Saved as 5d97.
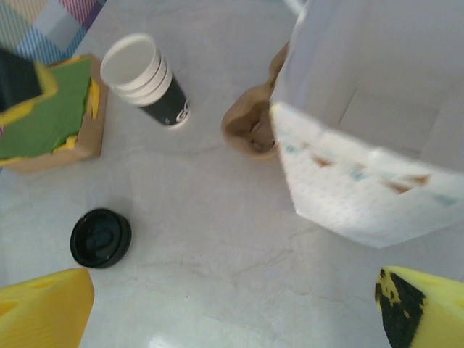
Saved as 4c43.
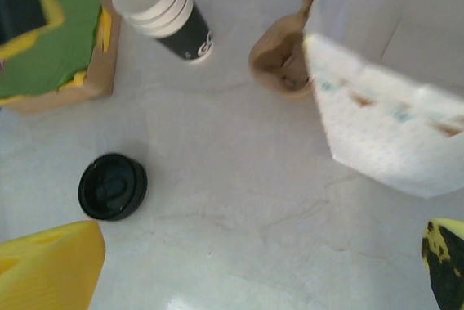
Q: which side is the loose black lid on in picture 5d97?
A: left
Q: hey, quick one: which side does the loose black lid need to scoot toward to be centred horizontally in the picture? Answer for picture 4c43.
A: right
